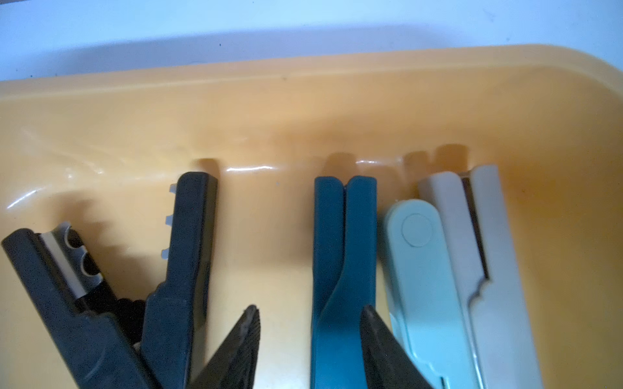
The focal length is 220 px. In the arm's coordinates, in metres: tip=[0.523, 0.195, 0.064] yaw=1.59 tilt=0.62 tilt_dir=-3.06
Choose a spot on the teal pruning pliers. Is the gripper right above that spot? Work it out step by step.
Teal pruning pliers: at (344, 253)
Where the gripper would land: (312, 304)
Offset right in the picture ≈ 0.015 m
Offset up in the picture ≈ 0.025 m
Picture right, in the arm's axes = (cos(yaw), sin(yaw)) = (cos(1.59), sin(1.59)) = (-0.019, 1.000)
Picture up, in the arm's axes = (-sin(yaw), cos(yaw)) = (-1.000, -0.019)
Move = offset right · picture right + offset up · picture up = 0.015 · (-0.019, 1.000) + 0.025 · (-1.000, -0.019) = (-0.025, 0.015) m
New position = tip + move = (0.523, 0.195) + (-0.025, 0.015) = (0.498, 0.210) m
Length of the move = √((-0.025)² + 0.015²) = 0.029 m
Lined up (within 0.02 m)? 0.029 ≥ 0.02, so no
